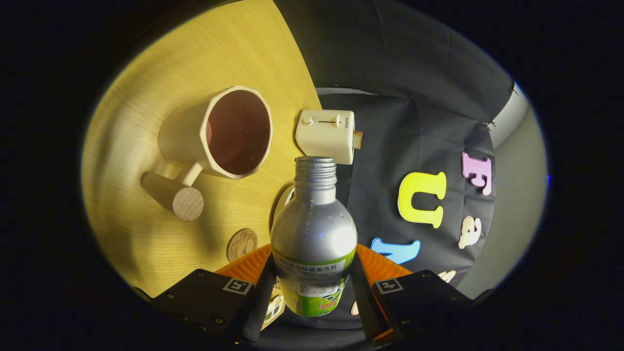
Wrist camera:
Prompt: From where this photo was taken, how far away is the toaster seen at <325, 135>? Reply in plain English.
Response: The camera's distance to the toaster seen at <325, 135> comes out to 36.7 centimeters.

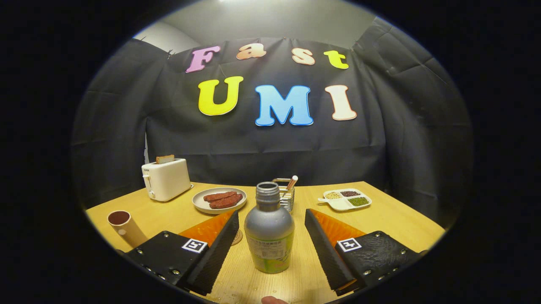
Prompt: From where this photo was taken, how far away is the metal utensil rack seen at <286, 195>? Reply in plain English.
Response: The camera's distance to the metal utensil rack seen at <286, 195> comes out to 36.0 centimeters.

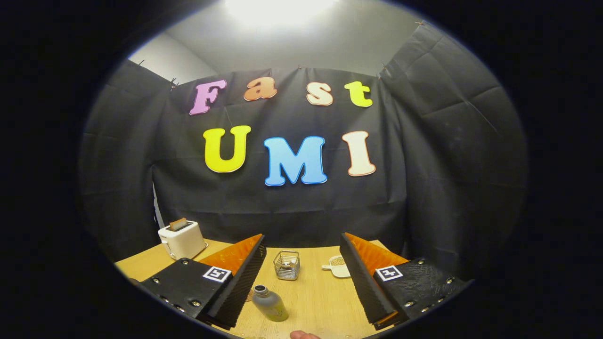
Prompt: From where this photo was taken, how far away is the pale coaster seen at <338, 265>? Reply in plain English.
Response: The camera's distance to the pale coaster seen at <338, 265> comes out to 43.6 centimeters.

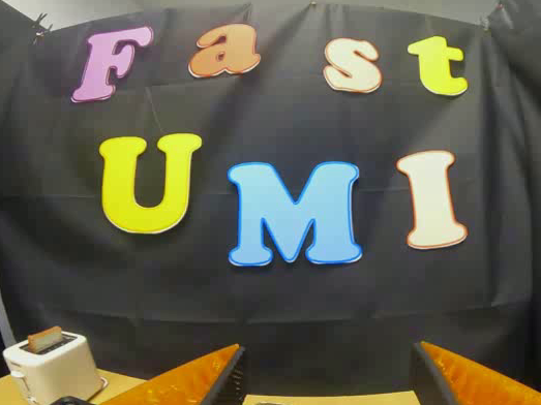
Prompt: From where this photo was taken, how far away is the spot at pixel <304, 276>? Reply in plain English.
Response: The camera's distance to the spot at pixel <304, 276> comes out to 77.9 centimeters.

